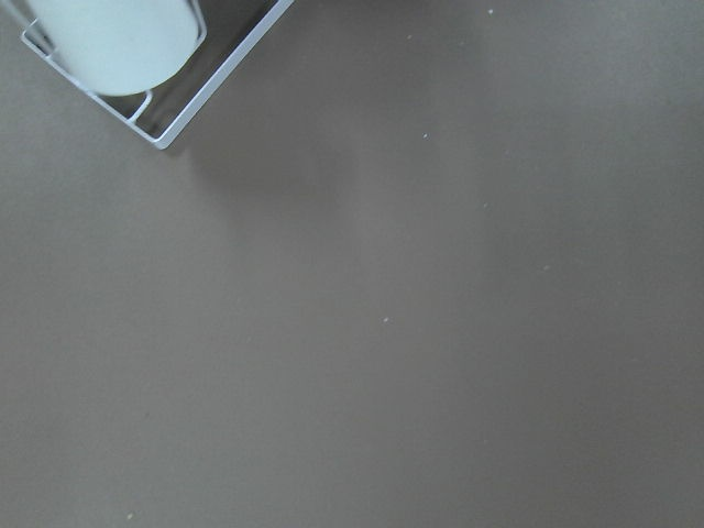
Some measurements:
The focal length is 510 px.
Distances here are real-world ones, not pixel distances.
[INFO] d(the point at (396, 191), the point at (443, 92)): 8.5 cm
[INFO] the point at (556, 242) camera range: 36.5 cm
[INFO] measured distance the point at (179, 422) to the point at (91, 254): 13.4 cm
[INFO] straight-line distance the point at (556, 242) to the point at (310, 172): 18.3 cm
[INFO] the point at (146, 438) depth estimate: 34.4 cm
